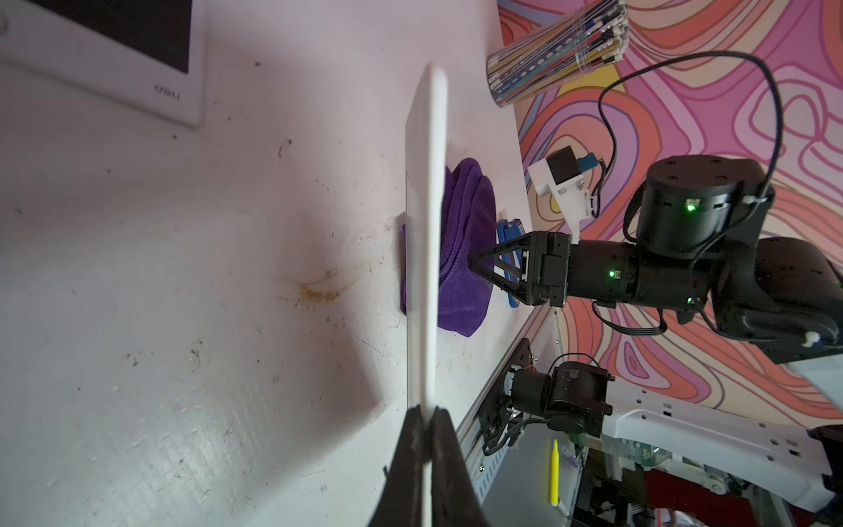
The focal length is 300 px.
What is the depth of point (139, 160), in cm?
16.2
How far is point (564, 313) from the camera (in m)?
0.731
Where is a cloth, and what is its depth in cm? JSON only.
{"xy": [460, 292], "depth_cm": 32.8}
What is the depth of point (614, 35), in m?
0.396
